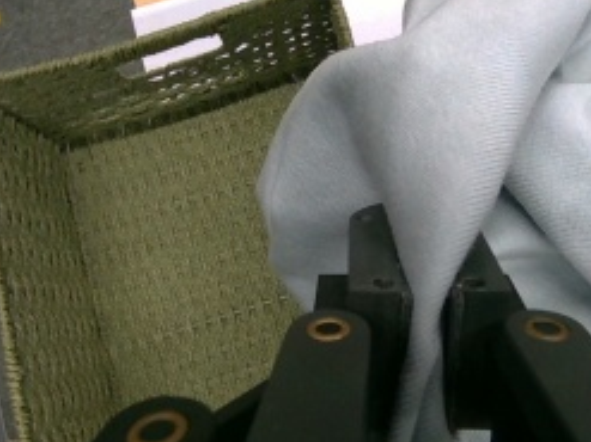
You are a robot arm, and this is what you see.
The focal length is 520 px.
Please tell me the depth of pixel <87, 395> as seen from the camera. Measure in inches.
15.5 in
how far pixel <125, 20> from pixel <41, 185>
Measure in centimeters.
91.0 cm
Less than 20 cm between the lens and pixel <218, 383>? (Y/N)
N
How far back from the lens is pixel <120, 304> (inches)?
17.4 in
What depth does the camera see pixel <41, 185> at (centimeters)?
42.1 cm
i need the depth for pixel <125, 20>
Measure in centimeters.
120.6 cm
